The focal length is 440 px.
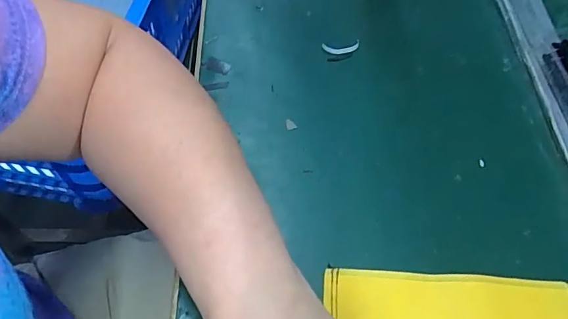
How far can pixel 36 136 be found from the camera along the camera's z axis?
25.7 cm

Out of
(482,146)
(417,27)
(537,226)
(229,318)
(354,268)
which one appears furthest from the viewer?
(417,27)

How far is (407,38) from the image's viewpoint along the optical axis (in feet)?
1.344

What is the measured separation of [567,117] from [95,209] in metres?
0.509

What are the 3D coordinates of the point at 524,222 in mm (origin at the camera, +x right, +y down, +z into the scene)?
(180, 47, 326)

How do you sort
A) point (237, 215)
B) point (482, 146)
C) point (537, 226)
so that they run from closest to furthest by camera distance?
point (237, 215) < point (537, 226) < point (482, 146)

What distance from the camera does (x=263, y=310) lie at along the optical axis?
201 millimetres

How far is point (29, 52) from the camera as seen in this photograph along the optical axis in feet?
0.770

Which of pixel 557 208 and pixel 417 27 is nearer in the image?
pixel 557 208

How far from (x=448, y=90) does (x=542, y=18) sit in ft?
0.398

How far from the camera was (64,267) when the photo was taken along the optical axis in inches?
17.04

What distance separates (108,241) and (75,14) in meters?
0.252

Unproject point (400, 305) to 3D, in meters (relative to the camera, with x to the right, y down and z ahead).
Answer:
(0.076, 0.095, 0.284)

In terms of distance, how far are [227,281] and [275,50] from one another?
237 mm

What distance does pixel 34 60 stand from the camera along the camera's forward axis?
0.238m

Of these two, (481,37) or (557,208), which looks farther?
(481,37)

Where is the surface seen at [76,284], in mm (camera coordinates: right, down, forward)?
(-201, 121, 423)

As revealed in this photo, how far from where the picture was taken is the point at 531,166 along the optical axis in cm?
35.0

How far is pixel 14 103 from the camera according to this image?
9.17 inches

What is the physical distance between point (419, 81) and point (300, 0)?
0.138 meters

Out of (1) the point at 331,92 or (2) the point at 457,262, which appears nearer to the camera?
(2) the point at 457,262

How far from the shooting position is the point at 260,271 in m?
0.212

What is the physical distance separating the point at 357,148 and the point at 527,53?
20.0 centimetres
